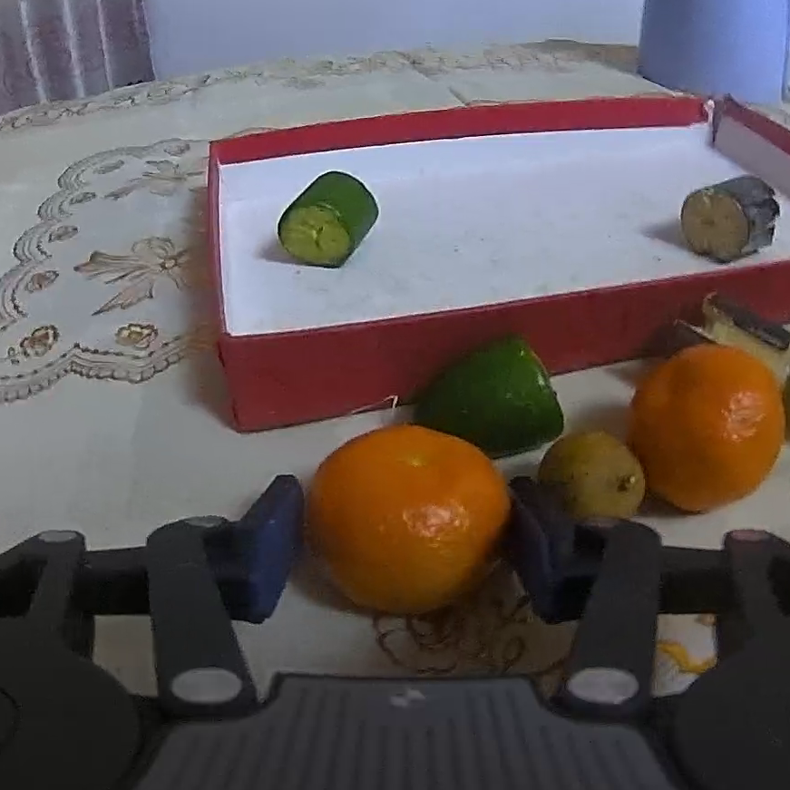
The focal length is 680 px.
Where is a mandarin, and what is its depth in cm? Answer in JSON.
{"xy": [408, 525], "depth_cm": 12.3}
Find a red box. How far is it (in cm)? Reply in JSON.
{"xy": [426, 371], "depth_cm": 19.9}
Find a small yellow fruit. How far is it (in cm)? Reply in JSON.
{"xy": [591, 475], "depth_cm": 15.3}
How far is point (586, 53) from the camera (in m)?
0.660
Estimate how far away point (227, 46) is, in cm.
121.7
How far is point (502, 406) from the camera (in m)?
0.174
